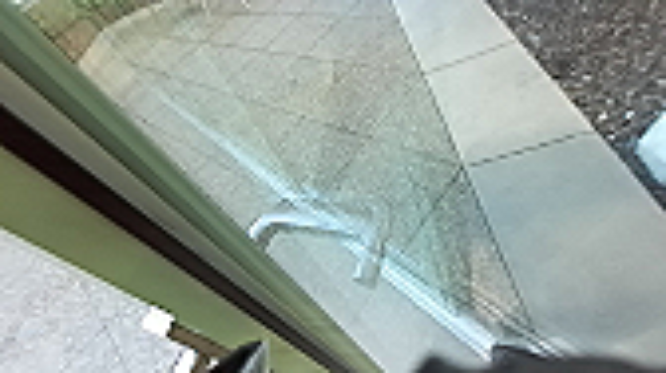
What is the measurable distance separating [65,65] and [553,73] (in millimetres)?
1633

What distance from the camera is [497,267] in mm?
1087

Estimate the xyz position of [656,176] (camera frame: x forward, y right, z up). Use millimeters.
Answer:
(1013, 918, 29)

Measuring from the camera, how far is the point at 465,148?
4.543 feet

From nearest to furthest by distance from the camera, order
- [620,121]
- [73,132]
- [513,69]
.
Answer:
[73,132] → [620,121] → [513,69]

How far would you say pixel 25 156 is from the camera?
17.0 centimetres

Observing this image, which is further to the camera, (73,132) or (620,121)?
(620,121)

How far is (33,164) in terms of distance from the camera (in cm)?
17.4

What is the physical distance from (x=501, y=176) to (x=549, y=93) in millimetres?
416

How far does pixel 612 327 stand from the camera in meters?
0.91

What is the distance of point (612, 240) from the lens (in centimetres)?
100.2

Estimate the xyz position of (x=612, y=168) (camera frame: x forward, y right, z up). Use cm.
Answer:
(111.4, 87.3, 5.6)

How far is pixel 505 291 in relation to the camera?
1047 mm

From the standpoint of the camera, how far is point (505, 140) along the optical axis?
1.34 meters

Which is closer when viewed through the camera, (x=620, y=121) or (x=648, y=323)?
(x=648, y=323)

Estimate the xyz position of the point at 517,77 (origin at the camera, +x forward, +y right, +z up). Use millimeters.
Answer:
(1494, 773, 457)

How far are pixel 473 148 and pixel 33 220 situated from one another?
54.64 inches

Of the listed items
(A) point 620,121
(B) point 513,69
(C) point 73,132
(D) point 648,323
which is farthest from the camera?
(B) point 513,69

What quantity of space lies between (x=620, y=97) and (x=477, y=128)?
46.7 cm

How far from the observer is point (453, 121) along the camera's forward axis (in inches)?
58.16

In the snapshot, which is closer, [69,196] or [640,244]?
[69,196]

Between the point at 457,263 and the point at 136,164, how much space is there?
101.6 cm
